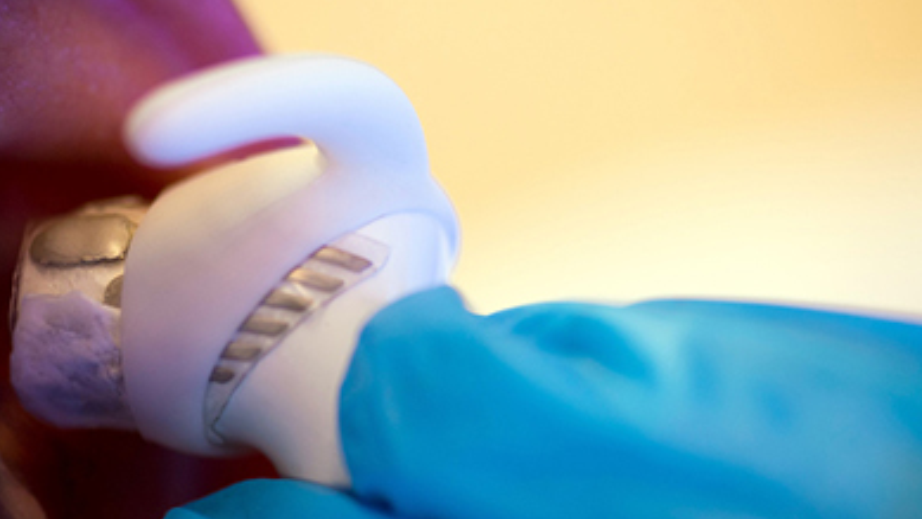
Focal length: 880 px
Measure the width of the white earbud from the image.
a. 0.023 meters
b. 0.035 meters
a. 0.023 meters
how long the textured silver component located at <72, 314> is?
0.012 meters
Judging from the image, how far is the textured silver component located at <72, 314> from the white earbud located at <235, 264>?
a. 0.010 meters
b. 0.021 meters
a. 0.010 meters
